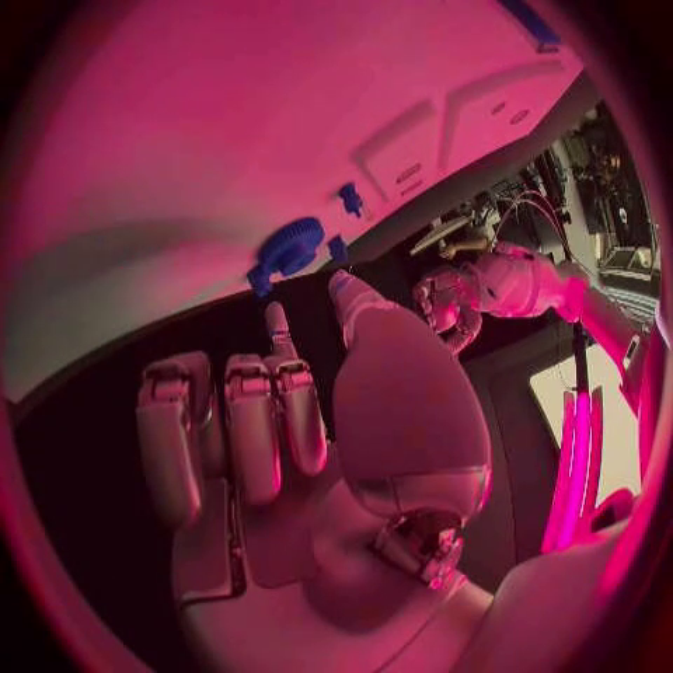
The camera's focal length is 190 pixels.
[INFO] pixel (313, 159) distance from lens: 3.2 inches.
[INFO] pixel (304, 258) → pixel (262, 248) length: 1.5 inches.
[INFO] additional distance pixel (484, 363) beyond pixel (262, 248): 86.6 inches.
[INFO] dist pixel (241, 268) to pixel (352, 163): 4.5 inches.
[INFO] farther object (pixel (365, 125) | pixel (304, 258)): Pixel (304, 258).
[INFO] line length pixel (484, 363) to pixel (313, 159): 130.3 inches.
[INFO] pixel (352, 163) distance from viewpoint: 4.0 inches.
